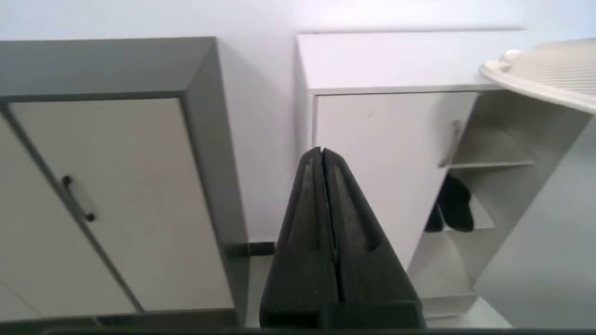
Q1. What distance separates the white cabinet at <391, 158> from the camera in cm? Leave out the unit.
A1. 51.8

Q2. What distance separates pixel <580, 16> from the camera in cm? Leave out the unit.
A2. 67.6

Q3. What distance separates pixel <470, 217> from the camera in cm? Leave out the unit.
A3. 77.8

